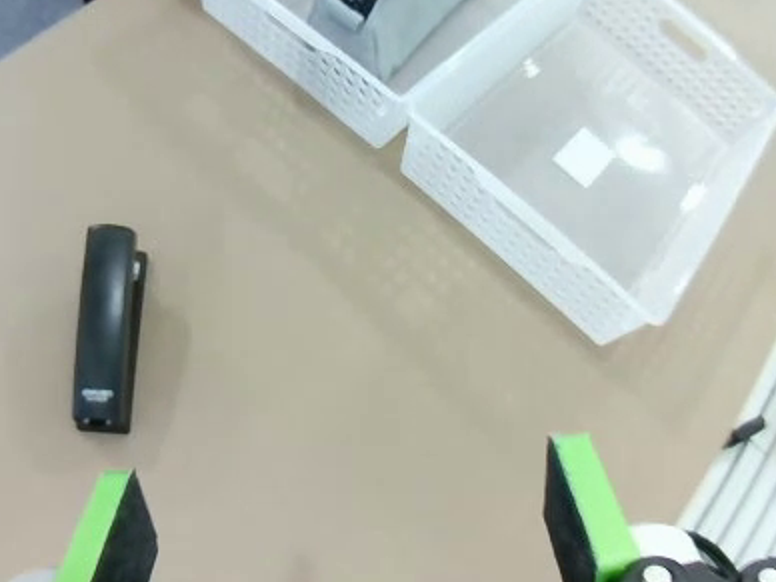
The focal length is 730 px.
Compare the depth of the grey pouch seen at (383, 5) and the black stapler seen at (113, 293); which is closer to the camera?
the black stapler
